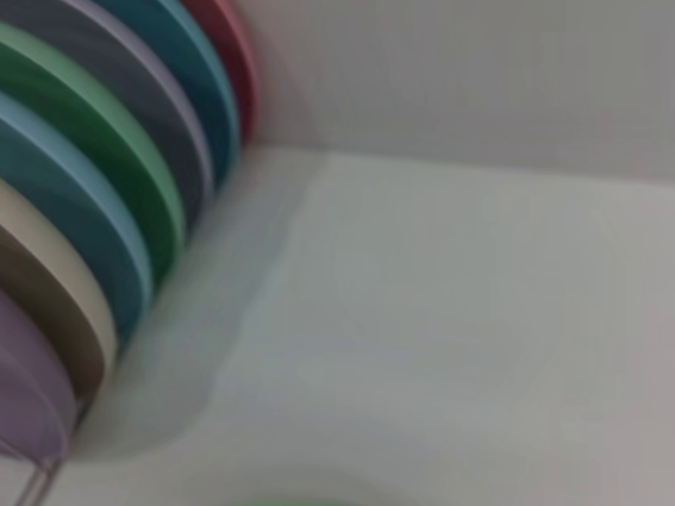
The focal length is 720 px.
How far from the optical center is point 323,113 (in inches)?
18.23

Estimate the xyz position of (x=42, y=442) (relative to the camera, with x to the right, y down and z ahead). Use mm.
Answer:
(-139, 89, 345)

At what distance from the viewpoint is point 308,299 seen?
419mm

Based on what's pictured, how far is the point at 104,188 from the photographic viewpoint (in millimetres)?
331

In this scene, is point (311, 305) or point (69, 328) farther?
point (311, 305)

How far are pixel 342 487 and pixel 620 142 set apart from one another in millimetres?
239

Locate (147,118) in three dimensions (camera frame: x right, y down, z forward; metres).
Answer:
(-0.097, -0.068, 0.368)

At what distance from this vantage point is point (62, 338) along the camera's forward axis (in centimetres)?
33.7

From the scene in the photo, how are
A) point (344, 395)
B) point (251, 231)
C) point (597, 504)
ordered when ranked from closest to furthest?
point (597, 504) < point (344, 395) < point (251, 231)

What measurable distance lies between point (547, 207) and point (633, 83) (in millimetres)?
84

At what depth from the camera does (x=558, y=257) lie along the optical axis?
0.395 meters

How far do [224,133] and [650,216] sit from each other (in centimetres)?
24.5

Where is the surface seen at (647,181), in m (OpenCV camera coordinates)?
(0.177, -0.041, 0.413)

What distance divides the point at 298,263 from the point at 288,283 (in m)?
0.016

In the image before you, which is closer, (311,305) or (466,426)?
(466,426)

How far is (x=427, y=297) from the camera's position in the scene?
1.307 feet

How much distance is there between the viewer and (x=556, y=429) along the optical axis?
1.090 ft

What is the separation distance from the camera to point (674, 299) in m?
0.361

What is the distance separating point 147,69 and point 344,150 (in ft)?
0.537

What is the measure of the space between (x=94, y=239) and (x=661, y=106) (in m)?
0.291

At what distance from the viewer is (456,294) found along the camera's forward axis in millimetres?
395

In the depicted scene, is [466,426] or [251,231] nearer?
[466,426]

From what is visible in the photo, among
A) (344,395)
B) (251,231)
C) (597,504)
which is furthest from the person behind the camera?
(251,231)
